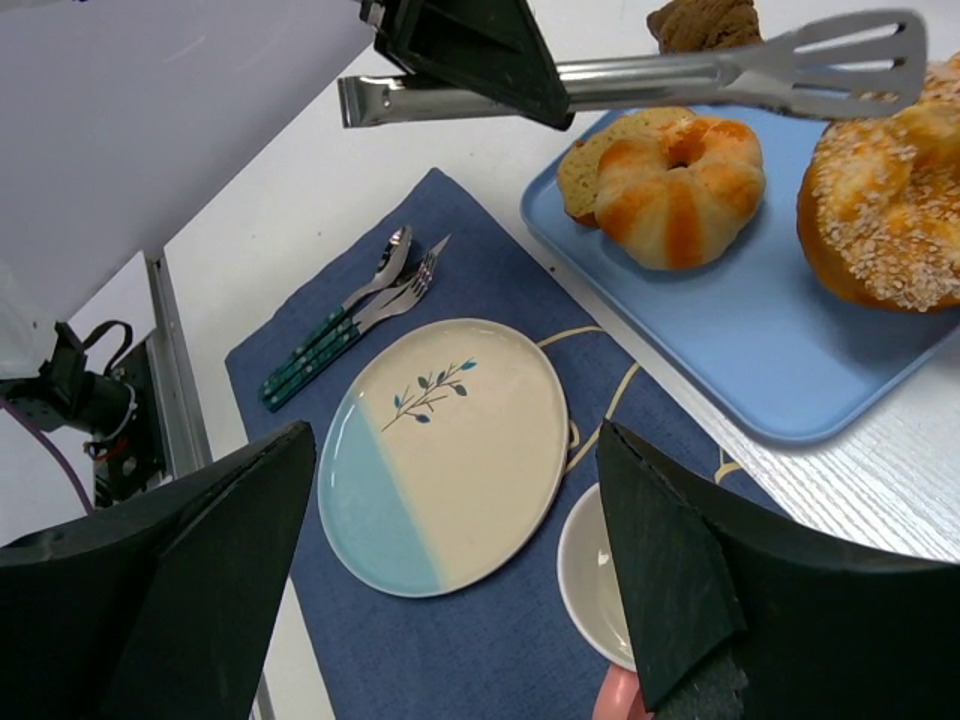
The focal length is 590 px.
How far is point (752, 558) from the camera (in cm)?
6.7
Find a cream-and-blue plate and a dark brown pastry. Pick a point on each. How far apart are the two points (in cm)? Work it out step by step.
Cream-and-blue plate: pixel (450, 450), depth ≈ 42.4 cm
Dark brown pastry: pixel (705, 21), depth ≈ 41.6 cm
Gap in the image plane ≈ 35.7 cm
Depth gap = 42.4 − 41.6 = 0.8 cm
Total distance = √(gap in the image plane² + depth gap²) = √(35.7² + 0.8²) = 35.7 cm
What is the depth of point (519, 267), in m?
0.47
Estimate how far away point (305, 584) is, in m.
0.44
